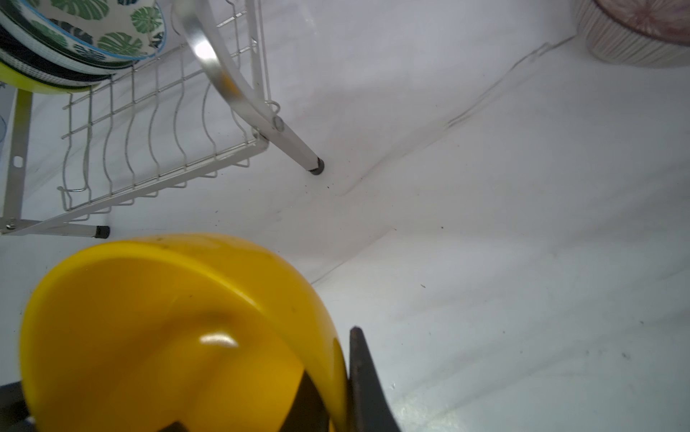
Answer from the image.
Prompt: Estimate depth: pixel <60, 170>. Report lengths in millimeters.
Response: Approx. 372 millimeters.

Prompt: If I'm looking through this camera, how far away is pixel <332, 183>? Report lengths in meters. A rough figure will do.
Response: Approx. 0.23 meters.

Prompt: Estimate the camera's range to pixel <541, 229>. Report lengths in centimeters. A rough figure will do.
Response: Approx. 18 centimeters.

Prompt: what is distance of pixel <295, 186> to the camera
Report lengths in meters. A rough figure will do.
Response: Approx. 0.24 meters.

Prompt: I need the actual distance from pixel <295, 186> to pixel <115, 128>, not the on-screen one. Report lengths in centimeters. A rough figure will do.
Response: Approx. 30 centimeters.

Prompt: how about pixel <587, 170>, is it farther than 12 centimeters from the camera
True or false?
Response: True.

